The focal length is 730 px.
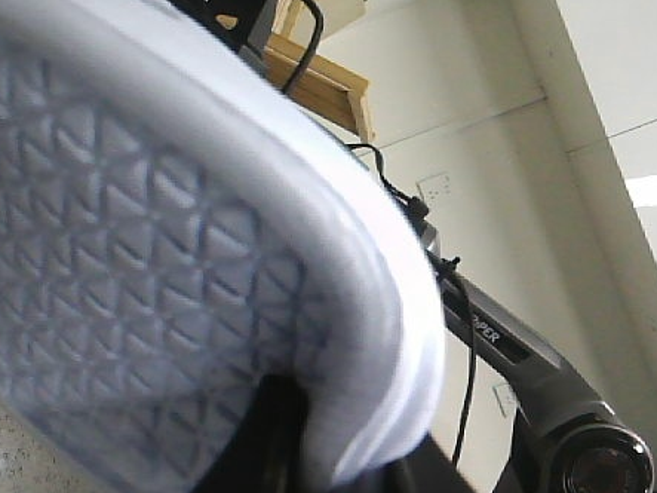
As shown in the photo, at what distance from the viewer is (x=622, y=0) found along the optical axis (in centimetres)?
143.5

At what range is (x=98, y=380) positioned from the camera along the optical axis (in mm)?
133

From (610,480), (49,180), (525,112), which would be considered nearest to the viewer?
(49,180)

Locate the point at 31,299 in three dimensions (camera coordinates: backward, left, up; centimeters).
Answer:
(-13.1, 5.3, -0.9)

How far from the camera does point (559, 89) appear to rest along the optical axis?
5.392 feet

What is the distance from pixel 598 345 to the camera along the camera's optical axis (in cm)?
184.5

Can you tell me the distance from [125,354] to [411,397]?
0.058 meters

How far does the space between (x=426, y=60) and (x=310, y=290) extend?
1.818 metres

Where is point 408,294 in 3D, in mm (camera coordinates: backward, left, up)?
(-90, -10, -6)

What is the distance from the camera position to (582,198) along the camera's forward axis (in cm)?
179.3

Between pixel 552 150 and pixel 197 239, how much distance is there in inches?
71.37

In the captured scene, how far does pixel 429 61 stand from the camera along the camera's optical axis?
1.833 m

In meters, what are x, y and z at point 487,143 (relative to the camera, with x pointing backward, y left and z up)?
(-1.831, -0.399, 0.260)

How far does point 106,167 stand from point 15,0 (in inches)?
1.01

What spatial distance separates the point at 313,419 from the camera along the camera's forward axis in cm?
9.2

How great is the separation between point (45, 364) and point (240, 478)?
69 millimetres

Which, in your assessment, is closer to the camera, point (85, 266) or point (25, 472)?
point (85, 266)

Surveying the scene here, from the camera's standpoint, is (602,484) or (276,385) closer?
(276,385)

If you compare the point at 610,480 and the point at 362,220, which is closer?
the point at 362,220

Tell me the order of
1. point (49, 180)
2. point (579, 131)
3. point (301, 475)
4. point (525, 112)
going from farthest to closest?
1. point (525, 112)
2. point (579, 131)
3. point (49, 180)
4. point (301, 475)

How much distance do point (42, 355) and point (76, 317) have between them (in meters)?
0.016

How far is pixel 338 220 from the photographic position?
9.0 centimetres

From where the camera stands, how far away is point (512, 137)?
181.9 cm
